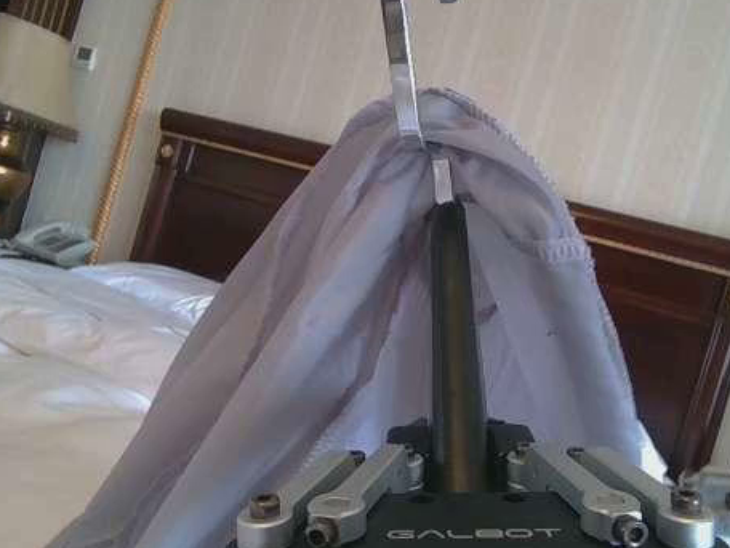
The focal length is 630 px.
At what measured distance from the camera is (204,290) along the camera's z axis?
1846 mm

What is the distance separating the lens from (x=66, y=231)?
7.325 ft

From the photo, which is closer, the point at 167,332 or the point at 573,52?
the point at 167,332

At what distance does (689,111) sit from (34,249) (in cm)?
201.7

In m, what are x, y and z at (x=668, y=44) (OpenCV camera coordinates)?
(0.857, -0.651, 1.726)

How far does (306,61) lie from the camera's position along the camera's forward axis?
7.039ft

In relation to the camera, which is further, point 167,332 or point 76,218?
point 76,218

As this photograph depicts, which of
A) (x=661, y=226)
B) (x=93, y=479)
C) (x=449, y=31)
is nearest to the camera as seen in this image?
(x=93, y=479)

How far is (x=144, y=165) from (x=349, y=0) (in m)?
0.929

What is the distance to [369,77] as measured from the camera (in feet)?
6.751

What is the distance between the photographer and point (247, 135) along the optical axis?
212.1cm

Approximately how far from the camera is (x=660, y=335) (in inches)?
63.31

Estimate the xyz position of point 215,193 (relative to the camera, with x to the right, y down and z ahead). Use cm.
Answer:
(-49.6, -26.9, 217.0)

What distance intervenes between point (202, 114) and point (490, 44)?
1.026 metres

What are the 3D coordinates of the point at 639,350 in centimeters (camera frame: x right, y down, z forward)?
(73.4, 20.3, 162.4)

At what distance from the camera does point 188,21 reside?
2340mm

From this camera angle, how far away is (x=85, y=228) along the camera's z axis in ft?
7.888

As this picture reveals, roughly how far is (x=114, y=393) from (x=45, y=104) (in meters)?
1.684

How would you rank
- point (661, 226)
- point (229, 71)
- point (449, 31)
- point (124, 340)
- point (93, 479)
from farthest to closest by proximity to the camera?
1. point (229, 71)
2. point (449, 31)
3. point (661, 226)
4. point (124, 340)
5. point (93, 479)

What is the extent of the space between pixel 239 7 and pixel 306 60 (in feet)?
1.136

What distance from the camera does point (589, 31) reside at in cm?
181.0

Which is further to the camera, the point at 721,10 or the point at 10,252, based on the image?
the point at 10,252

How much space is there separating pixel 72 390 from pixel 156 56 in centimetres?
185.3
